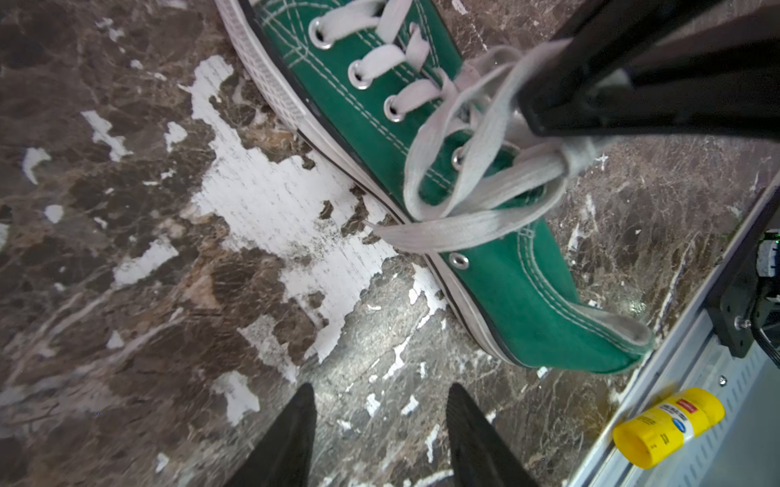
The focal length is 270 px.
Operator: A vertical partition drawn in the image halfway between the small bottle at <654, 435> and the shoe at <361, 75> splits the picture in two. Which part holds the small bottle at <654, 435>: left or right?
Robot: Right.
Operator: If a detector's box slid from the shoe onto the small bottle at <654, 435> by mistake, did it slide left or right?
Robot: Right.
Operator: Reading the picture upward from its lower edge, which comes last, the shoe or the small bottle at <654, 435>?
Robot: The shoe.
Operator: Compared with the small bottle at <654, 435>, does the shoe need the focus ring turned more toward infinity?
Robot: No.
